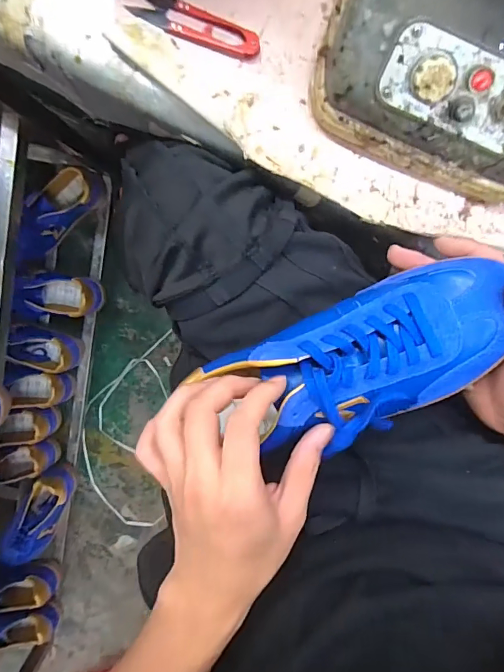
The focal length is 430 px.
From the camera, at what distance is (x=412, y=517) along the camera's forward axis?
1.108 ft

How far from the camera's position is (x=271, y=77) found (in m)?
0.33

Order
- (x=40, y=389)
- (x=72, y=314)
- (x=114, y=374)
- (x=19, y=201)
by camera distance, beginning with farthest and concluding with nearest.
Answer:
(x=114, y=374) > (x=40, y=389) > (x=72, y=314) > (x=19, y=201)

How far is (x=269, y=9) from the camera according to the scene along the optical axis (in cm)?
32.5

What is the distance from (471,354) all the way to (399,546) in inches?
6.13

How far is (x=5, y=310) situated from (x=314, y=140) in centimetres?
47.6

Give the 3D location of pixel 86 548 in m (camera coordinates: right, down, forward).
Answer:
(-0.456, 0.587, 1.194)

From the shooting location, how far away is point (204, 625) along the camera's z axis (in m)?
0.27

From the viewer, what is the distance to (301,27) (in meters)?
0.33

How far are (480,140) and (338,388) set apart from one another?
197 mm

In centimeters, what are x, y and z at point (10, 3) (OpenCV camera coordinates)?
(-18.1, -25.0, 32.8)

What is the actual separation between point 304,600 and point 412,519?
0.344ft

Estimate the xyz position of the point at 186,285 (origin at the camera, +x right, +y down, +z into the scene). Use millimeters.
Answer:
(-56, -43, 368)

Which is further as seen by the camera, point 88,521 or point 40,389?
point 88,521

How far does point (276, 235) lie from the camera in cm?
34.9

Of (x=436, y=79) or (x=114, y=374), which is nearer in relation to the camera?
(x=436, y=79)

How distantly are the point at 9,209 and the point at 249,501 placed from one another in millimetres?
515

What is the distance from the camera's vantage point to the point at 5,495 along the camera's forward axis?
1.01 metres

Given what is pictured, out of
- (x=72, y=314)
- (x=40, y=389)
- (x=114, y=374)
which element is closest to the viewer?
(x=72, y=314)

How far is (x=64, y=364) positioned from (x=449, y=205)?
0.79 m

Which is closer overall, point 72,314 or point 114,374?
point 72,314

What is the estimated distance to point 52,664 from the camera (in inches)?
50.12

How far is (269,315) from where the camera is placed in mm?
368
